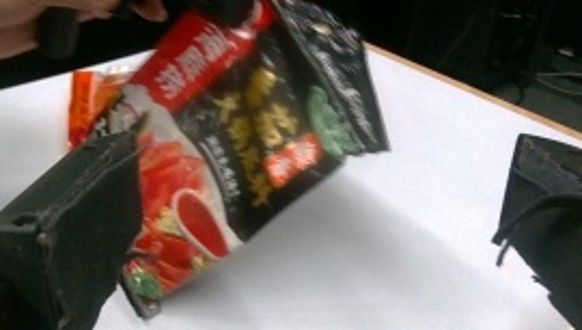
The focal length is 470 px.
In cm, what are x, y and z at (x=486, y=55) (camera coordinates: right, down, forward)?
(69.5, -39.4, 167.2)

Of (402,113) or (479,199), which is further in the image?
(402,113)

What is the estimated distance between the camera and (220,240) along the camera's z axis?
0.278m

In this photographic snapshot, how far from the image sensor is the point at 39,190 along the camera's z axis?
0.236 ft

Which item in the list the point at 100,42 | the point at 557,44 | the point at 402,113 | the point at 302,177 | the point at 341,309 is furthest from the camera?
the point at 557,44

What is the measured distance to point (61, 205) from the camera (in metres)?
0.068

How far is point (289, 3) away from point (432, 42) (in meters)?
1.499

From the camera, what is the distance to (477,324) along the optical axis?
0.307 m

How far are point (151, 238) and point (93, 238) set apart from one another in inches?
9.22

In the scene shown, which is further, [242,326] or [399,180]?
[399,180]

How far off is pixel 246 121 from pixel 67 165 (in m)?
0.188

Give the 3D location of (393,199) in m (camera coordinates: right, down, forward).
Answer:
(0.086, 0.029, 0.402)

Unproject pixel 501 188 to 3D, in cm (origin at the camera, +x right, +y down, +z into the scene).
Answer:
(18.2, 2.0, 41.4)

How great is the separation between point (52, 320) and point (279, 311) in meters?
0.256

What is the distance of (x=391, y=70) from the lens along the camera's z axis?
595 mm

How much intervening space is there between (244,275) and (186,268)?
5.4 centimetres

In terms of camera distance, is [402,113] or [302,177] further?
[402,113]

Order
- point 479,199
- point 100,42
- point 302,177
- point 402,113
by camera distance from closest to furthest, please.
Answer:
point 302,177
point 479,199
point 402,113
point 100,42

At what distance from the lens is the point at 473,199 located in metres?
0.402

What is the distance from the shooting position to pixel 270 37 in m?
0.261

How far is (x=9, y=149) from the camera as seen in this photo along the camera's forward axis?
44.7cm

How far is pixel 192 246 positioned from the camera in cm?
28.8

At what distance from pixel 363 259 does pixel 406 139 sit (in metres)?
0.168
